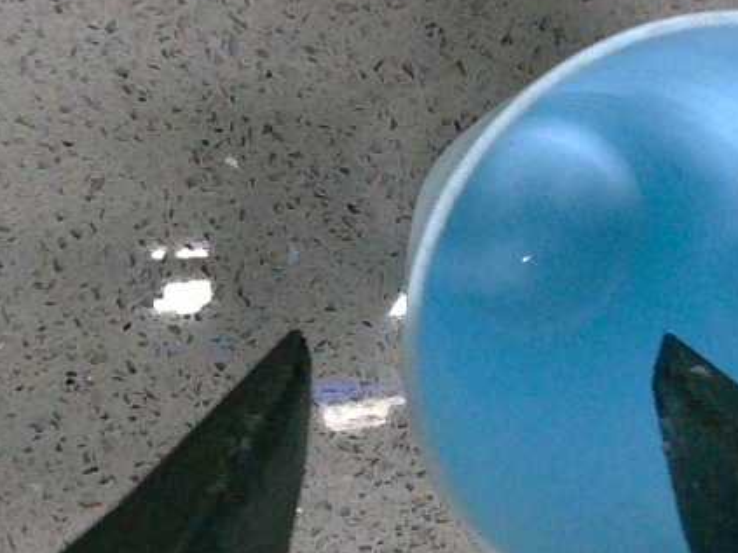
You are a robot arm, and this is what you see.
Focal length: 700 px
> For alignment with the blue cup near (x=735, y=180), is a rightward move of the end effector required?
Yes.
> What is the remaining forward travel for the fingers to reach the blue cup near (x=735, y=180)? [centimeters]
Approx. 4.4 centimeters.
